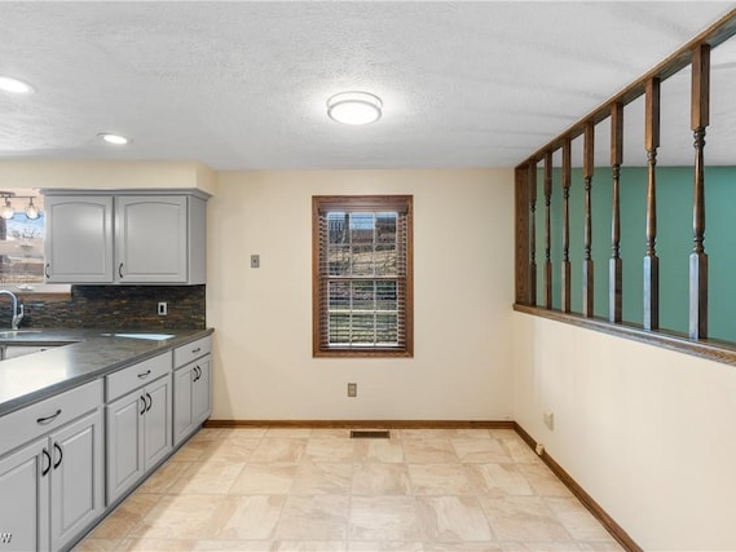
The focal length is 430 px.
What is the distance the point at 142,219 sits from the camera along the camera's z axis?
3.43 meters

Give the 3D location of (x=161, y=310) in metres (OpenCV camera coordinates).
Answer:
(-1.86, 0.31, 3.75)

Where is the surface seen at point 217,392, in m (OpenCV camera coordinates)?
(-1.36, 1.05, 3.80)

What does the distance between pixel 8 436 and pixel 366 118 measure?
2158 mm

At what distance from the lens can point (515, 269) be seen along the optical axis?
3821 millimetres

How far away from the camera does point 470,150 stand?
3.23 m

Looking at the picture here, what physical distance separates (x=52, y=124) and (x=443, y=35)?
239 centimetres

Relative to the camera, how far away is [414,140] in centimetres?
294

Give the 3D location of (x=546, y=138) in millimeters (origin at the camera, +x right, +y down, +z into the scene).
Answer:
(1228, -947, 2988)

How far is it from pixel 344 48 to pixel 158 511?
264 centimetres

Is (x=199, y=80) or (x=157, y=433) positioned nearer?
(x=199, y=80)

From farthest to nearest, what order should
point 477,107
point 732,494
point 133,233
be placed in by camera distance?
1. point 133,233
2. point 477,107
3. point 732,494

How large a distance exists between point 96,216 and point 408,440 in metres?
3.15

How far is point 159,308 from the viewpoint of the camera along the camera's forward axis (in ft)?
12.3

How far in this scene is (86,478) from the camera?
6.87 feet

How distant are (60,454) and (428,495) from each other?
201cm

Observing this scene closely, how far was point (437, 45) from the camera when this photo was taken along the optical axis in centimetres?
171

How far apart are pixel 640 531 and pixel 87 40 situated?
10.6ft

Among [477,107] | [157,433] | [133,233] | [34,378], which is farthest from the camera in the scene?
[133,233]

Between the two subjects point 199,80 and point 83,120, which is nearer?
point 199,80

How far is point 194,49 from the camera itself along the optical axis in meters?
1.70

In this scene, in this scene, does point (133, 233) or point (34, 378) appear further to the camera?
point (133, 233)

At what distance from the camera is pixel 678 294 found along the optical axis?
3.90 meters
